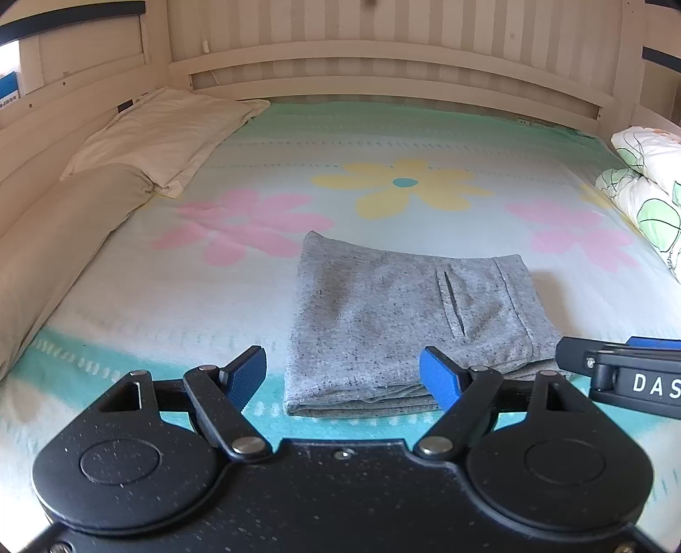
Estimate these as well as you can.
- Looking at this photo, is pixel (385, 51) farther from the camera than pixel (468, 264)?
= Yes.
- Depth of the heathered grey knit pants at (409, 328) from the viewer? Report lengths in cm. Digits only.
= 29.7
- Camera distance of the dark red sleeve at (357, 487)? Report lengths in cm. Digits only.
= No dark red sleeve in this image.
- Point to the bedspread, then give the depth in cm.
= (256, 281), 40.8 cm
- I'd like the distance from the camera to pixel (270, 423). Report lengths in cm. Digits only.
= 26.6
